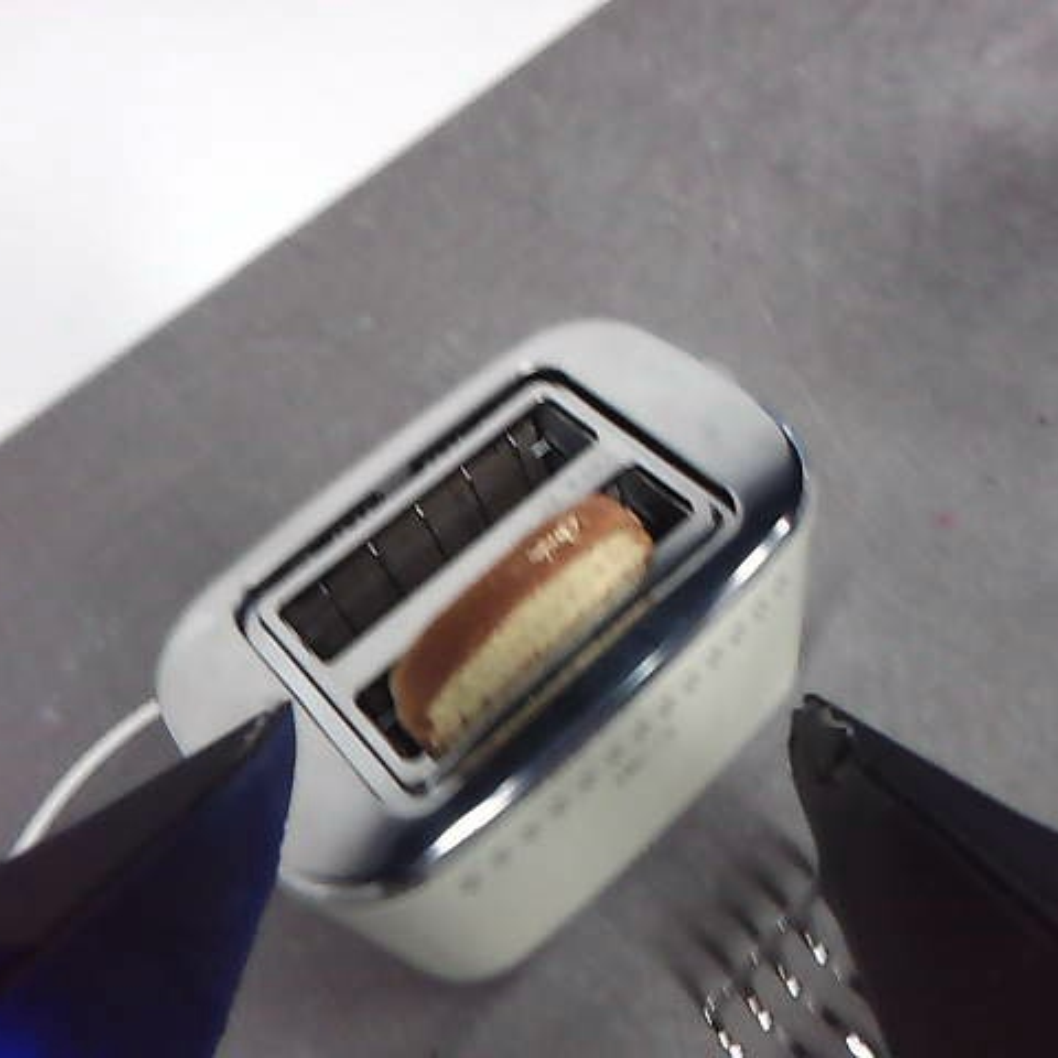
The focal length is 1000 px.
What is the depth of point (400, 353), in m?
0.700
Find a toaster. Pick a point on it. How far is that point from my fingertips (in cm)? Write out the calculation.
Where the fingertips would meet: at (544, 732), depth ~ 13.3 cm
Toaster: at (552, 882), depth ~ 41.2 cm
Forward = object depth - fingertip depth = 41.2 - 13.3 = 27.9 cm
Right of the fingertips ~ 0.3 cm
Down from the fingertips ~ 11.8 cm
Straight-line distance = sqrt(forward**2 + right**2 + down**2) = sqrt(27.9**2 + 0.3**2 + 11.8**2) = 30.3 cm
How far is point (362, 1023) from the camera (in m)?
0.474
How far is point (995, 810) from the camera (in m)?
0.099
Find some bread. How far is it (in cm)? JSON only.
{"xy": [525, 618], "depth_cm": 32.0}
